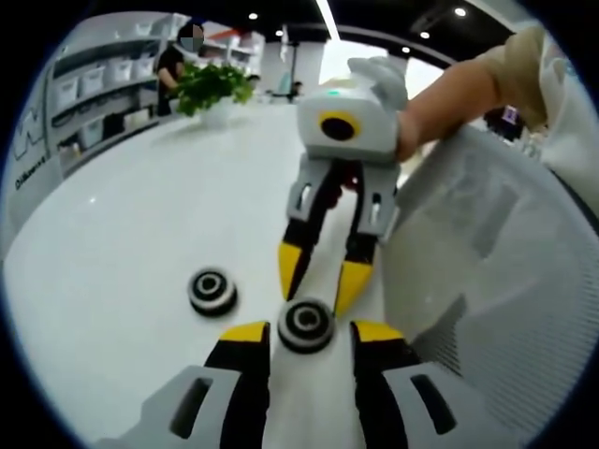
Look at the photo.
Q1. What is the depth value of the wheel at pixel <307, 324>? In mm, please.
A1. 133 millimeters

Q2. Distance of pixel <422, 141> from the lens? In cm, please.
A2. 20.1 centimeters

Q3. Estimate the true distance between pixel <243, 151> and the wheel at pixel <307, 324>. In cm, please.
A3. 44.3 centimeters

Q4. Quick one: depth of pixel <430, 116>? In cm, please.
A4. 17.7 centimeters

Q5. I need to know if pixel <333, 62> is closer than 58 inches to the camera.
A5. no

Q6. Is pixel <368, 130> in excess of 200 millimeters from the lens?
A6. no

